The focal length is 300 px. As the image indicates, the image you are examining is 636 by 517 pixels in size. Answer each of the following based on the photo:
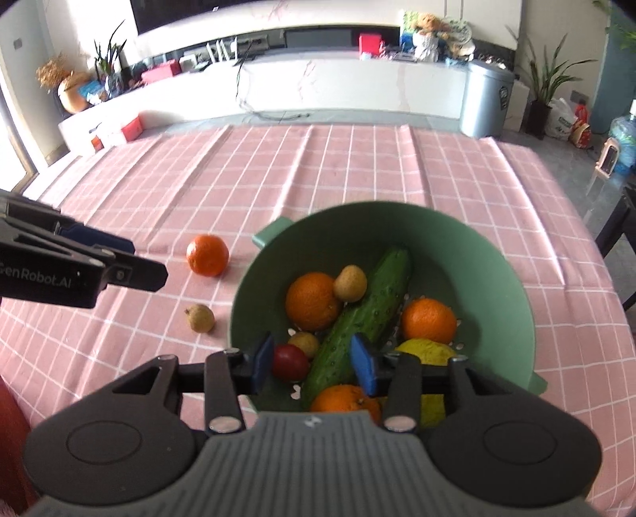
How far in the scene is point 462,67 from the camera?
3.984 feet

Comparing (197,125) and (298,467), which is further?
(197,125)

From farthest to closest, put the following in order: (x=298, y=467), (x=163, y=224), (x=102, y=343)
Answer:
(x=163, y=224) > (x=102, y=343) > (x=298, y=467)

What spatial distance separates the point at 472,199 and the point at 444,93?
1371mm

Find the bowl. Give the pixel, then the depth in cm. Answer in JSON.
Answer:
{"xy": [505, 286], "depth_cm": 18.4}

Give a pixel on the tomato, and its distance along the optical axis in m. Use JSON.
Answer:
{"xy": [289, 361], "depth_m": 0.199}

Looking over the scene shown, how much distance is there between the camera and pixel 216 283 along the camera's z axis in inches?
11.49

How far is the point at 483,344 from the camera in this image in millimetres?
198

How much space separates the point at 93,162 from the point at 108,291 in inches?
19.32

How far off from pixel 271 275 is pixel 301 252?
31 mm

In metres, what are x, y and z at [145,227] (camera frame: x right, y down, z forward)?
(-0.231, -0.056, 0.358)

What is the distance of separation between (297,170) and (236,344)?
300mm

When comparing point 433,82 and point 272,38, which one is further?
point 272,38

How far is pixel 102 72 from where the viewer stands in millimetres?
1421

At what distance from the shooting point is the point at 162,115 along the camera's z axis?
1594 millimetres

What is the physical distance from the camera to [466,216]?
329 mm

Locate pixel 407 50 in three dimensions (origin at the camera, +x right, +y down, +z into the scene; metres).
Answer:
(0.536, -1.254, 1.318)

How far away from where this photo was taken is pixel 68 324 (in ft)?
0.88

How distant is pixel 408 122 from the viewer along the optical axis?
4.497ft
